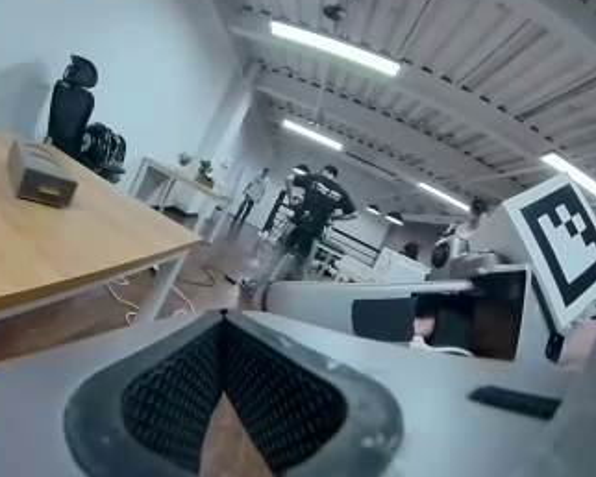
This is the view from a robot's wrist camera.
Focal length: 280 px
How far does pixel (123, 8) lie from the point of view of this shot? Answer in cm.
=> Around 133.1 cm.
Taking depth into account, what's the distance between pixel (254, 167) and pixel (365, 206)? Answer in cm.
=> Around 224.0 cm.
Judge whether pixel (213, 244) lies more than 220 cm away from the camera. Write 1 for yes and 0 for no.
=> 1
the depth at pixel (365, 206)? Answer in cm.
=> Around 548.1 cm.
